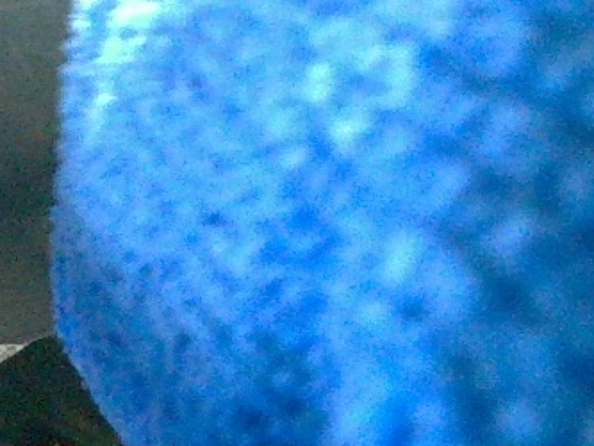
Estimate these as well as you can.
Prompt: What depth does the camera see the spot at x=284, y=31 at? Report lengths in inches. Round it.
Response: 3 in

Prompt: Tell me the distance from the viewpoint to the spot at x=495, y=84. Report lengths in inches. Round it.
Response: 2 in

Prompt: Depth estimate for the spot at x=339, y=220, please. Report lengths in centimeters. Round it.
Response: 6 cm

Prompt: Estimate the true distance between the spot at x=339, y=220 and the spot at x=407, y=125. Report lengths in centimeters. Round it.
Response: 1 cm

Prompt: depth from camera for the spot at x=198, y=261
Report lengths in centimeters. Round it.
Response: 7 cm

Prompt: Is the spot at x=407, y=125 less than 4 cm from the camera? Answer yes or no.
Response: No

